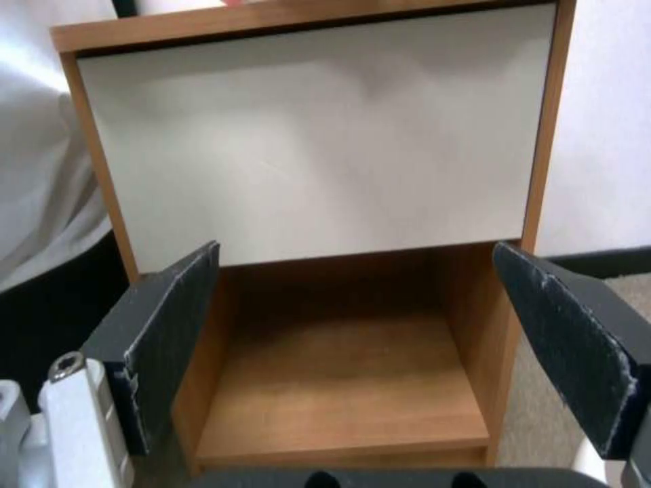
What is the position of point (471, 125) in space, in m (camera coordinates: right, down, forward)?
(0.114, -0.069, 0.260)

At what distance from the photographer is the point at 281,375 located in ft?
1.632

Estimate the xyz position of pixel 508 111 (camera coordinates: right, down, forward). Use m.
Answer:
(0.141, -0.077, 0.256)

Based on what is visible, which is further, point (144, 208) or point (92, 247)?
point (92, 247)

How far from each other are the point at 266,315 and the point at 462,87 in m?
0.445

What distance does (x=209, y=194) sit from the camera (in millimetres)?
284

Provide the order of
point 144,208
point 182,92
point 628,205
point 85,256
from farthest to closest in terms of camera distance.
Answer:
point 628,205 → point 85,256 → point 144,208 → point 182,92

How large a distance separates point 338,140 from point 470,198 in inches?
4.68

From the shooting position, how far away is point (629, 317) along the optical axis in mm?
79

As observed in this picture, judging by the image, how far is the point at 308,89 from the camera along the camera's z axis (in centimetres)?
25.1

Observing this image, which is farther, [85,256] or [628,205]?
[628,205]

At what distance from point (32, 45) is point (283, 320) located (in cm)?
41.6

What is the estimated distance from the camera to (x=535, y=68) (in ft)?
0.802

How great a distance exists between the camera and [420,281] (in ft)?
2.059

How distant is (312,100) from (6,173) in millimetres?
251

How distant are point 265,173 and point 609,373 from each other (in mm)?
242

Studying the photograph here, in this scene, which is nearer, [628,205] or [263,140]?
[263,140]

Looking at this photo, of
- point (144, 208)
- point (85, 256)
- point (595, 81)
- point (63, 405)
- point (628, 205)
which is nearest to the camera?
point (63, 405)

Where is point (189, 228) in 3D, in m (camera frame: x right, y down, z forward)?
(-0.123, -0.010, 0.297)

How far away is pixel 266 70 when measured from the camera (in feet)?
0.807

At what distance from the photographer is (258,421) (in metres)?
0.446

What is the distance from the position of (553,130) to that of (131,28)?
32.3 cm

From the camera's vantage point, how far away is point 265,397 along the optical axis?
472 millimetres
